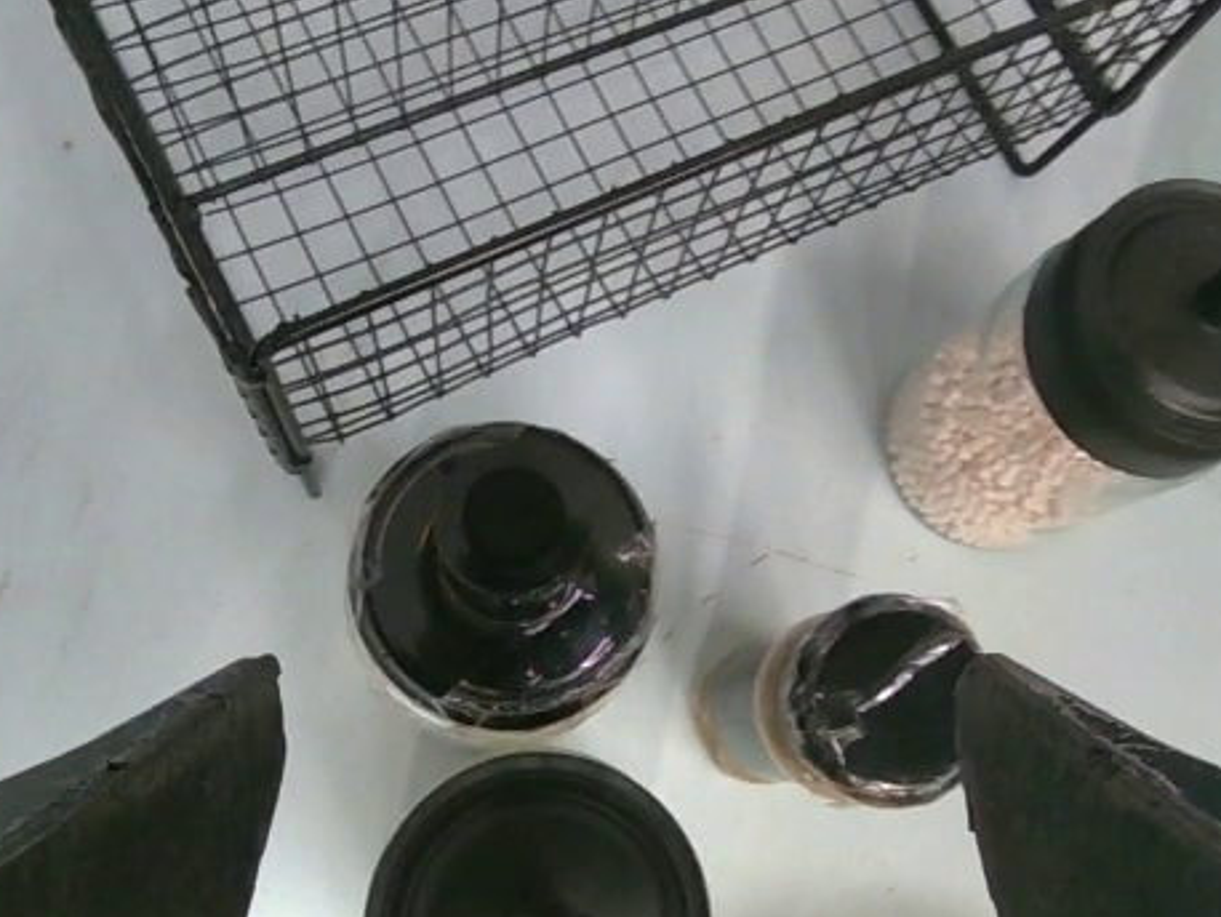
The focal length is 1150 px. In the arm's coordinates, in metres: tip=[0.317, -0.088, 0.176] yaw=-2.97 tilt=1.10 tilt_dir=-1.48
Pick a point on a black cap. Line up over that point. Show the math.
Black cap: pixel (539, 891)
Where the gripper would land: (569, 729)
Gap right in the picture ≈ -0.006 m
Gap up in the picture ≈ -0.028 m
Picture right, in the arm's axes = (cos(yaw), sin(yaw)) = (cos(-2.97), sin(-2.97)) = (-0.985, -0.171)
Picture up, in the arm's axes = (-sin(yaw), cos(yaw)) = (0.171, -0.985)
Move = gap right × picture right + gap up × picture up = -0.006 × (-0.985, -0.171) + (-0.028) × (0.171, -0.985) = (0.001, 0.029) m
Goal = tip + move = (0.317, -0.088) + (0.001, 0.029) = (0.318, -0.059) m
Length of the move = √(0.001² + 0.029²) = 0.029 m
Lined up before moving (within 0.02 m)? 0.029 ≥ 0.02, so no
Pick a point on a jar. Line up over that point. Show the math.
Jar: pixel (1142, 358)
Where the gripper would land: (569, 729)
Gap right in the picture ≈ 0.119 m
Gap up in the picture ≈ 0.076 m
Picture right, in the arm's axes = (cos(yaw), sin(yaw)) = (cos(-2.97), sin(-2.97)) = (-0.985, -0.171)
Picture up, in the arm's axes = (-sin(yaw), cos(yaw)) = (0.171, -0.985)
Move = gap right × picture right + gap up × picture up = 0.119 × (-0.985, -0.171) + 0.076 × (0.171, -0.985) = (-0.104, -0.095) m
Goal = tip + move = (0.317, -0.088) + (-0.104, -0.095) = (0.213, -0.183) m
Length of the move = √((-0.104)² + (-0.095)²) = 0.141 m
Lined up before moving (within 0.02 m)? 0.141 ≥ 0.02, so no
